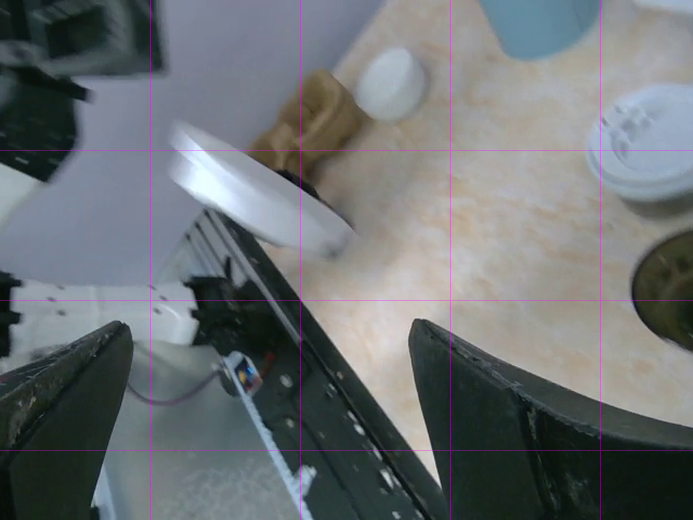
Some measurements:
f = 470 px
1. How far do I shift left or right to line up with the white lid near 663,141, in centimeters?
28 centimetres to the right to line up with the white lid near 663,141.
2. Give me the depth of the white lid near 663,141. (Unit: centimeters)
The camera is 34 centimetres from the white lid near 663,141.
